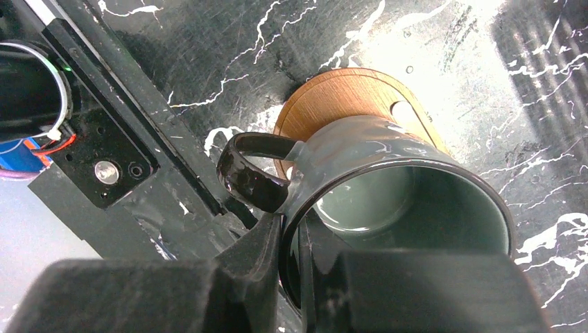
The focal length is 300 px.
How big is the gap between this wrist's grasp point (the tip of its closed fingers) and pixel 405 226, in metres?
0.073

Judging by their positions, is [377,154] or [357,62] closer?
[377,154]

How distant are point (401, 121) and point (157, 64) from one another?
17.4 cm

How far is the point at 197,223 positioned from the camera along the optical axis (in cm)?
26.0

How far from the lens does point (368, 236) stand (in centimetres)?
17.2

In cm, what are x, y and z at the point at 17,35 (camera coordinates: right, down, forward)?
(-20.2, -9.8, 21.8)

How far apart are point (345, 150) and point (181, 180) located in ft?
0.562

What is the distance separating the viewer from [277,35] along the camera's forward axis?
20.1cm

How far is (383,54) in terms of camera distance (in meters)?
0.199

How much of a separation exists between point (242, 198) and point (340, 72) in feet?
0.331

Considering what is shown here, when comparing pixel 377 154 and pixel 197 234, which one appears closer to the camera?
pixel 377 154

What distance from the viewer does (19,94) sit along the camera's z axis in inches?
7.30

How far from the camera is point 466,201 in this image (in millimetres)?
133

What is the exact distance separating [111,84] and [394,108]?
20.6 centimetres

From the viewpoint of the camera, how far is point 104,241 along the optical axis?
0.888 feet

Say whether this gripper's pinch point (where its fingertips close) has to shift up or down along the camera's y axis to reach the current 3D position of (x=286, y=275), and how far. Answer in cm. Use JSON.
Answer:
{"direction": "down", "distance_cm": 2.2}

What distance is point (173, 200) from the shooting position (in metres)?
0.255

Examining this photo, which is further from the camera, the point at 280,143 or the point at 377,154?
the point at 280,143

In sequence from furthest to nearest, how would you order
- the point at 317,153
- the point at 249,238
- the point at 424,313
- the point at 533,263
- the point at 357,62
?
1. the point at 533,263
2. the point at 357,62
3. the point at 317,153
4. the point at 249,238
5. the point at 424,313

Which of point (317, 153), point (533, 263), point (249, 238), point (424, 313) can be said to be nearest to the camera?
point (424, 313)

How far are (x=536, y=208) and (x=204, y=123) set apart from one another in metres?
0.258

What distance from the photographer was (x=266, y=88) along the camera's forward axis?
21.3 cm

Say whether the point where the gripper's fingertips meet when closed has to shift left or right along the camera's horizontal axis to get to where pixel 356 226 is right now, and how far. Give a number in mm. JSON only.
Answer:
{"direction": "right", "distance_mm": 44}

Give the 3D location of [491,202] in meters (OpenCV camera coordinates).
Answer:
(0.076, 0.013, 0.114)

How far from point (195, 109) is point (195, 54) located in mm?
39

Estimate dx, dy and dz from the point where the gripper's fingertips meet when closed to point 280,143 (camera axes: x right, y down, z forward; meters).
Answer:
(0.001, -0.031, 0.005)

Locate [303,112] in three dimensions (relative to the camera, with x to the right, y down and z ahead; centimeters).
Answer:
(0.6, -3.6, 18.8)
